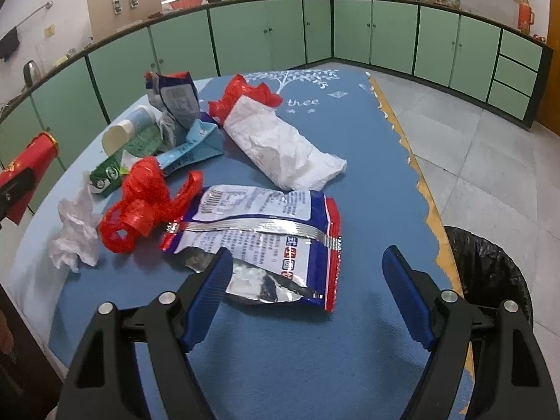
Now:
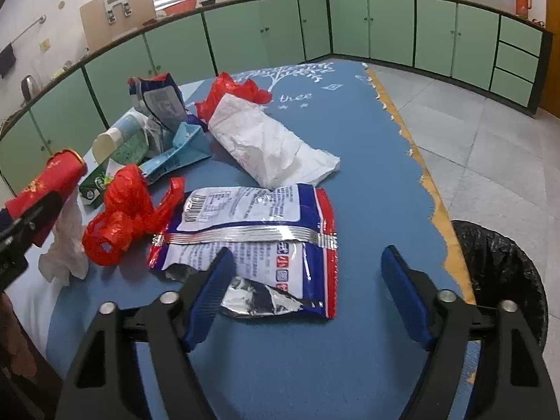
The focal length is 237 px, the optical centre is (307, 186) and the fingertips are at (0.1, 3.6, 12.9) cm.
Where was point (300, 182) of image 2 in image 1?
[312, 187]
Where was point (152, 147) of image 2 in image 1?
[165, 141]
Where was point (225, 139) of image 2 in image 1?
[240, 138]
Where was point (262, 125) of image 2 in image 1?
[278, 128]
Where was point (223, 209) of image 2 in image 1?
[239, 204]
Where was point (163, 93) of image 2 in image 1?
[181, 90]
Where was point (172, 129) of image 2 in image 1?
[185, 125]
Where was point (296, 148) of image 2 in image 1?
[307, 151]
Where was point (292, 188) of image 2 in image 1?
[305, 193]
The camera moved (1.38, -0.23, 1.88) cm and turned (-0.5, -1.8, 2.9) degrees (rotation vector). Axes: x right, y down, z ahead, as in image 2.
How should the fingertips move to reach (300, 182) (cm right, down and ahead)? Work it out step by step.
Match in image 1: (312, 187)
Lens distortion: small
Corrected for the turn = (312, 187) rotated by (0.5, 1.8, -2.9) degrees = (319, 184)
Disparity in x = 319 - 300 = 19 px
Pixels from centre = 319 - 307 = 12 px
Depth = (focal length * move right - pixels from centre * move ahead) / disparity = (237 * 1.38 - 12 * 1.88) / 19 = (327.06 - 22.56) / 19 = 304.5 / 19 = 16.0 cm
Right of the camera = (x - centre x) * depth / focal length = (300 - 307) * 16.0 / 237 = -0.5 cm
Down from the camera = (y - centre y) * depth / focal length = (182 - 186) * 16.0 / 237 = -0.3 cm
Offset = (right, down, depth) - fingertips = (-0.5, -0.3, 16.0) - (0.1, 3.6, 12.9) = (-0.6, -3.9, 3.1) cm
Would the fingertips close on that exact spot? no
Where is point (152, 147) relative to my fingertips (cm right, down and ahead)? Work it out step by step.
Match in image 1: (165, 141)
Lens distortion: too large to triangulate
Depth by eye ~ 21.5 cm
Right of the camera ~ -16.9 cm
Down from the camera ~ -4.3 cm
Offset = (right, down, depth) - fingertips = (-16.9, -4.3, 21.5) - (0.1, 3.6, 12.9) = (-17.0, -7.9, 8.6) cm
Would the fingertips close on that exact spot? no
